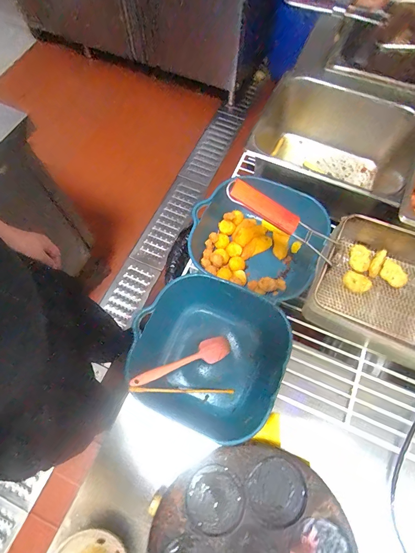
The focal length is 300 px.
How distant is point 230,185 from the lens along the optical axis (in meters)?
0.500

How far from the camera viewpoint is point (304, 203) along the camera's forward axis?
647mm

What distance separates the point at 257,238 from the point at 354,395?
367mm

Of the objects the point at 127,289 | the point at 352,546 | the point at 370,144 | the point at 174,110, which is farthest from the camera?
the point at 127,289

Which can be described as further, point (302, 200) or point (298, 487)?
point (302, 200)

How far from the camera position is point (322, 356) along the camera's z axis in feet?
1.977

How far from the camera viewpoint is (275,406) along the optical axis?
564 mm

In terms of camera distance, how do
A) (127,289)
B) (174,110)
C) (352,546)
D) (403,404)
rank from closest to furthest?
(352,546)
(403,404)
(174,110)
(127,289)

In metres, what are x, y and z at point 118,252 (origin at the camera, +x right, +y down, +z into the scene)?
(-0.399, -0.109, 1.357)

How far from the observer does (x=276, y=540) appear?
443 millimetres

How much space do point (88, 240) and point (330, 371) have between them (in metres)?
1.028

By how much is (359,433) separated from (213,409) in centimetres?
26.7

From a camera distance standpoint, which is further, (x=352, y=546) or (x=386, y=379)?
(x=386, y=379)

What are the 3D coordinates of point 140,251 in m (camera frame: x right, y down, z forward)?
(-0.353, -0.130, 1.591)

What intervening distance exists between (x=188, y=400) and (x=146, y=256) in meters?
1.113

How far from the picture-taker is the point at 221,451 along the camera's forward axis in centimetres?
49.4

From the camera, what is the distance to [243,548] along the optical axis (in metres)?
0.440

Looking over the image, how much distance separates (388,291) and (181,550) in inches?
22.49

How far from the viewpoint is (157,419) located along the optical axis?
88.9 cm

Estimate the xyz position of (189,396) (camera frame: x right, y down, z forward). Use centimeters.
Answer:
(-3.4, 22.6, 57.0)

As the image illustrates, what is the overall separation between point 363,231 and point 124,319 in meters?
1.167

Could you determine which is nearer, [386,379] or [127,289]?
[386,379]

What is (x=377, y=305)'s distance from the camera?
0.624 m
